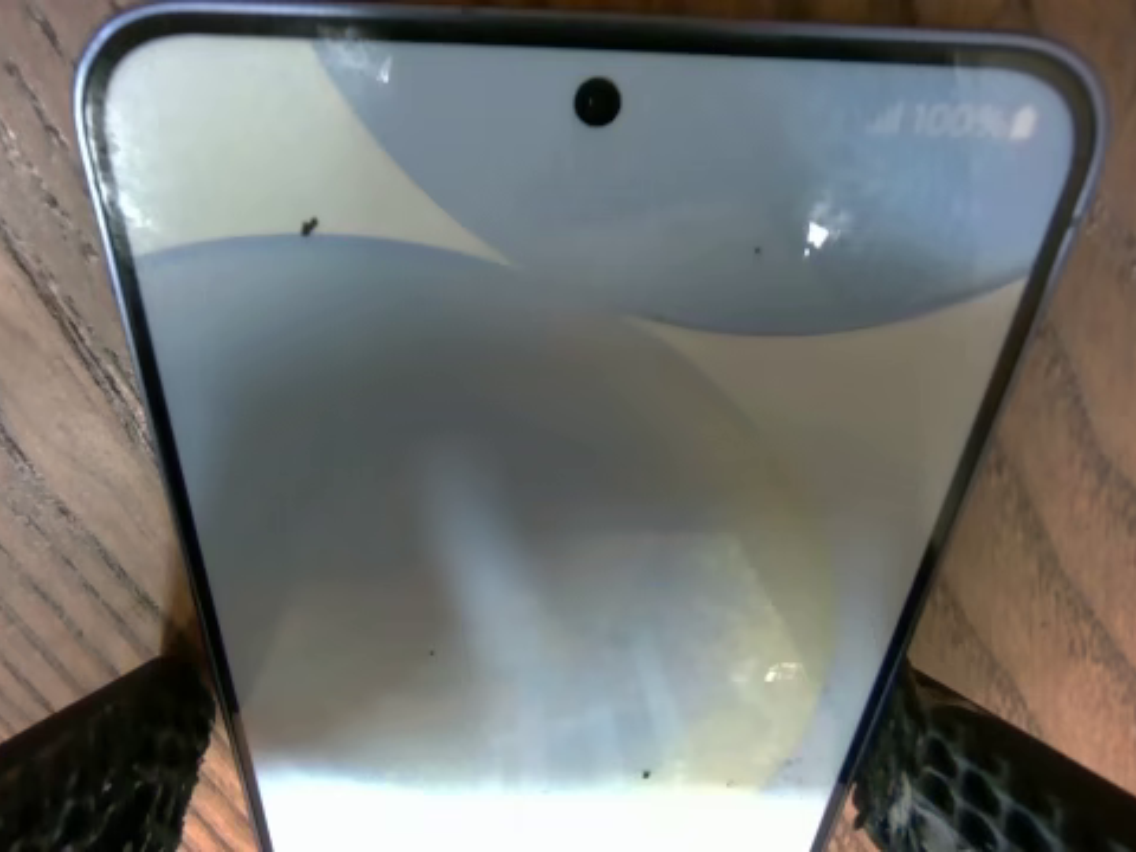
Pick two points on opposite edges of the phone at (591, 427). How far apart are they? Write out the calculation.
Actual size: about 8.1 cm
Edges: (152, 427), (990, 427)
Size in pixels = 990 - 152 = 838 px
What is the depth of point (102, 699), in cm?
7.9
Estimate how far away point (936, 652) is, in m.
0.098
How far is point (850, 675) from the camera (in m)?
0.089
